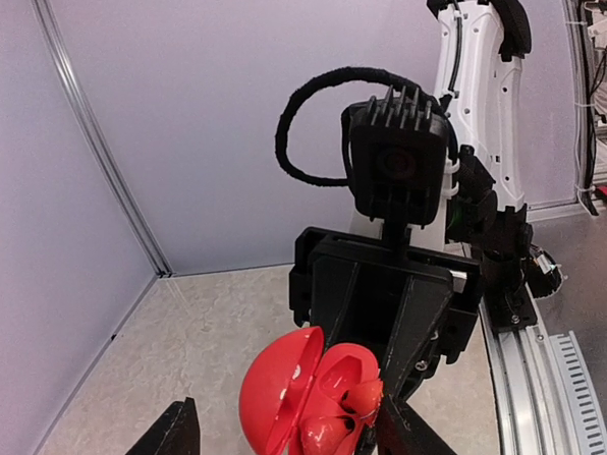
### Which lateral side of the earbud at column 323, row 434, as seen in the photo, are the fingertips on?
left

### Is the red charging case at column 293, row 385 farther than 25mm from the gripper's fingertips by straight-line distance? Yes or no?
no

